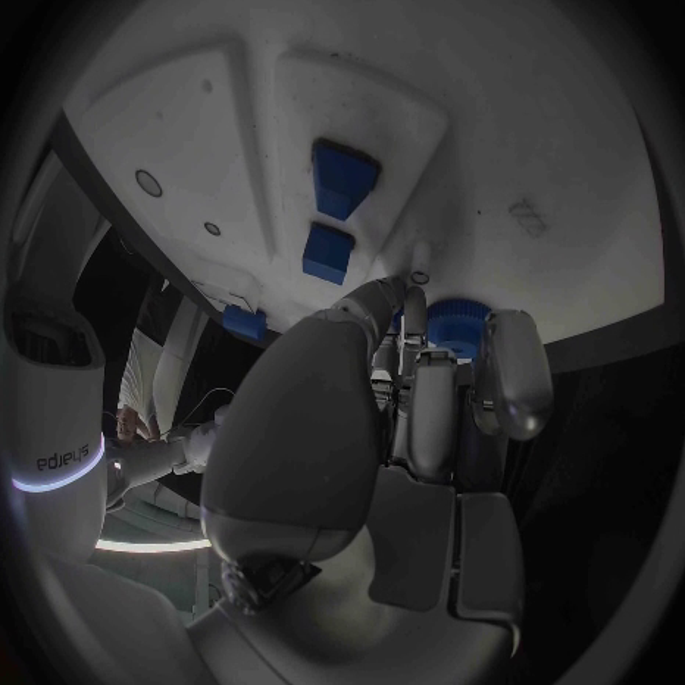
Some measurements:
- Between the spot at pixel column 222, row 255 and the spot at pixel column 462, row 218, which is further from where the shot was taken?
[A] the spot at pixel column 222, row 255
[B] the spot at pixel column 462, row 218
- A
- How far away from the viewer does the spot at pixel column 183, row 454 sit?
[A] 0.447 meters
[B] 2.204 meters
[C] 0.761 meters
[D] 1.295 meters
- A
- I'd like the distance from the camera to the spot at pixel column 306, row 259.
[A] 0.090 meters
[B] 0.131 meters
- A
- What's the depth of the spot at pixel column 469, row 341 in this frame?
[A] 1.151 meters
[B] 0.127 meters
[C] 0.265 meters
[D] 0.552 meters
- B
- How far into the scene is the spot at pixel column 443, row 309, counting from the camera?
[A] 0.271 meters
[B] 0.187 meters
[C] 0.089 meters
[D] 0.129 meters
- D
